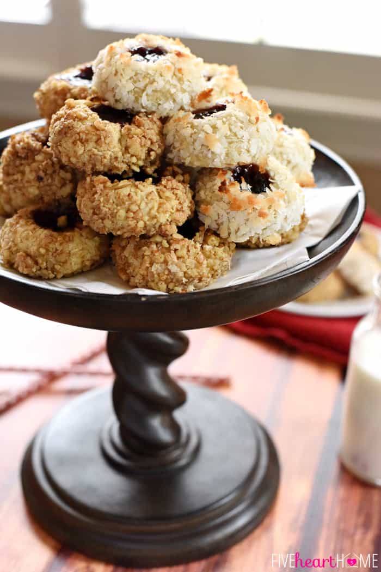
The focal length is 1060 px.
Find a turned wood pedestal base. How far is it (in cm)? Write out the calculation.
Position in the image: (149, 466)
Endpoints: (24, 468), (277, 463)
Size in pixels = sqrt((277 - 24)^2 + (468 - 463)^2) = 253 px
Real size ≈ 12.7 cm
Depth = focal length * real size / size in pixels = 1060 * 12.7 / 253 = 53.2 cm
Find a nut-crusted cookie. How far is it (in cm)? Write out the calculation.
Position in the image: (172, 261)
Endpoints: (115, 262), (231, 259)
Size in pixels = sqrt((231 - 115)^2 + (262 - 259)^2) = 116 px
Real size ≈ 4.9 cm
Depth = focal length * real size / size in pixels = 1060 * 4.9 / 116 = 44.8 cm
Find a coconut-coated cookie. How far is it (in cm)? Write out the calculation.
Position in the image: (148, 75)
Endpoints: (93, 70), (204, 79)
Size in pixels = sqrt((204 - 93)^2 + (79 - 70)^2) = 111 px
Real size ≈ 4.8 cm
Depth = focal length * real size / size in pixels = 1060 * 4.8 / 111 = 45.8 cm
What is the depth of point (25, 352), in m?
0.639
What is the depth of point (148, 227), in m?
0.445
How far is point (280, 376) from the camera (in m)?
0.620
